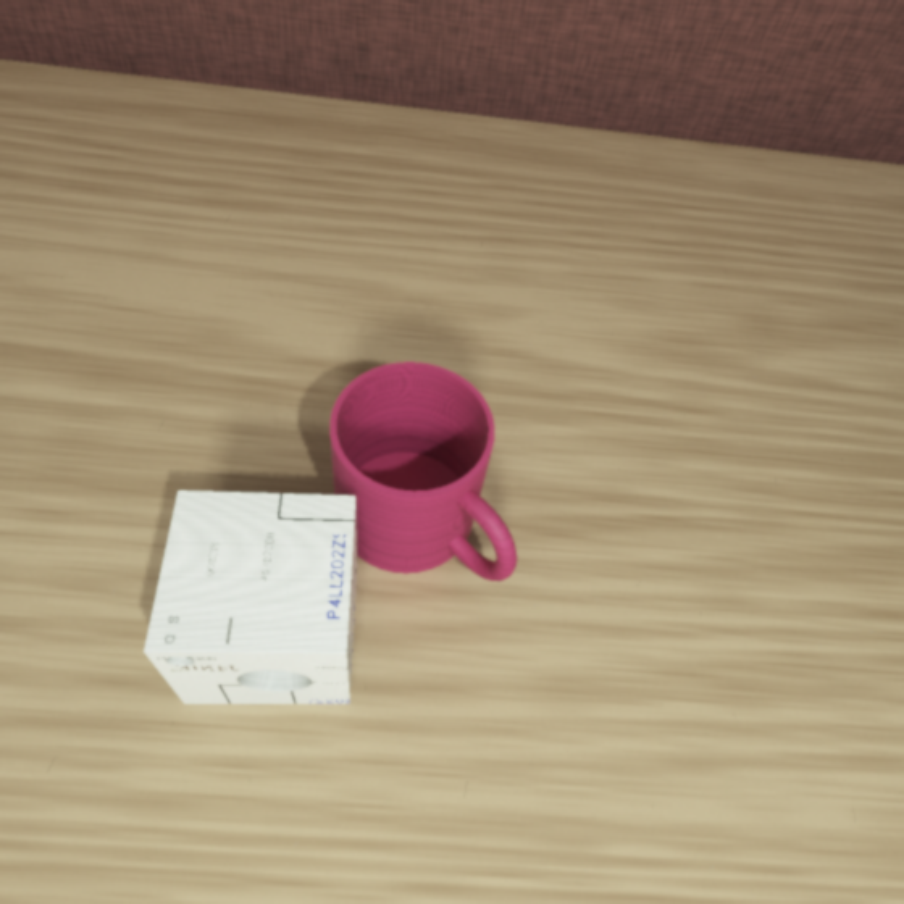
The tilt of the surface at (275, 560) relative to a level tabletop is 0 deg.
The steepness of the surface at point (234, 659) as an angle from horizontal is 89 deg.
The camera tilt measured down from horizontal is 56 deg.
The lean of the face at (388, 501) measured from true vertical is 1 deg.
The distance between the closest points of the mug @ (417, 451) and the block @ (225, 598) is 0.005 m.
